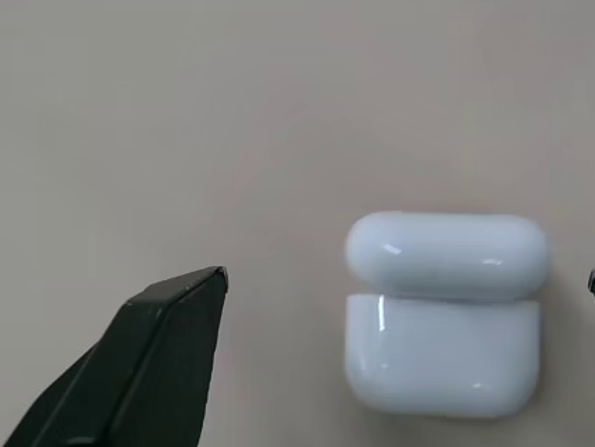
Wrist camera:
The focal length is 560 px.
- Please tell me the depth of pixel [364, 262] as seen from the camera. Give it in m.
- 0.122 m.
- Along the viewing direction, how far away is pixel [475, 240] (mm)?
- 116 mm.
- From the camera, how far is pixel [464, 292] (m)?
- 0.119 m.
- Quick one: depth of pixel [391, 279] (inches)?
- 4.8 in.
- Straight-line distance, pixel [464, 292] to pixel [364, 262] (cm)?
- 2.3 cm.
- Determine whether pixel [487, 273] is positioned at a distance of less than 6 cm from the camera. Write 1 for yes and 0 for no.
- 0
